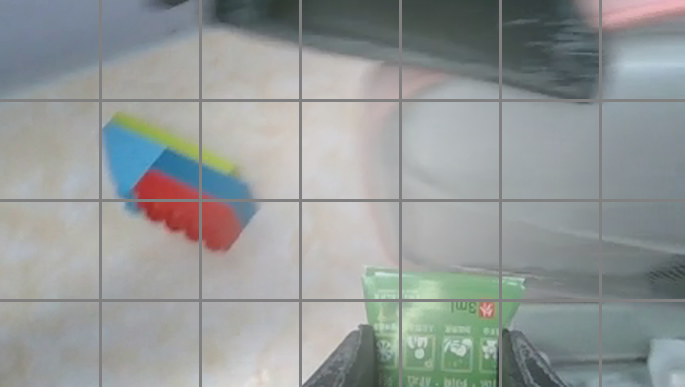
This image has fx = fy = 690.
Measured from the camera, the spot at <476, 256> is 245 mm away.
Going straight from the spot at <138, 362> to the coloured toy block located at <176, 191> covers 108 mm.
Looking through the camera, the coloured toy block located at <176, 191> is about 463 mm away.
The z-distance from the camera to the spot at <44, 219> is 499 mm.
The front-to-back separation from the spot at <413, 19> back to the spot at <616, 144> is 29 mm.
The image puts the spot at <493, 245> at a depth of 233 mm.
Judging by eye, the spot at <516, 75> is 153 mm from the camera.
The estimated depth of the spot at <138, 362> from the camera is 436 mm.
